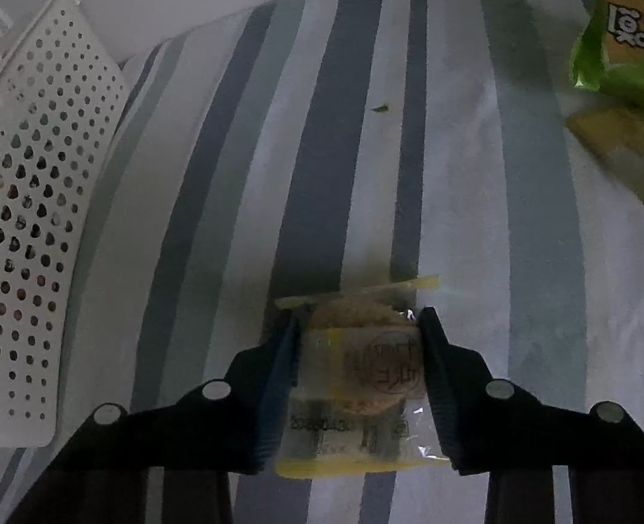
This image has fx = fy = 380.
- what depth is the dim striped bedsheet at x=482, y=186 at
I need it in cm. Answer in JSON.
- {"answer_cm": 13.6}
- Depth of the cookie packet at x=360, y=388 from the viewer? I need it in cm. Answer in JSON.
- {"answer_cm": 9.8}
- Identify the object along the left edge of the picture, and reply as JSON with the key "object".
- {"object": "white perforated plastic basket"}
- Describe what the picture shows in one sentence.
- A black two-fingered gripper holds a small clear and yellow wrapped snack over a striped cloth, with a perforated white plastic basket on the left and more packaging at the top right.
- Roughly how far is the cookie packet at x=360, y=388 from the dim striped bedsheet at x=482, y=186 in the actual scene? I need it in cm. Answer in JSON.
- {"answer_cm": 9.0}
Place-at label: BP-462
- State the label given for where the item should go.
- BP-462
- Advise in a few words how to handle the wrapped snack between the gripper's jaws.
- Grip gently to avoid crushing it.
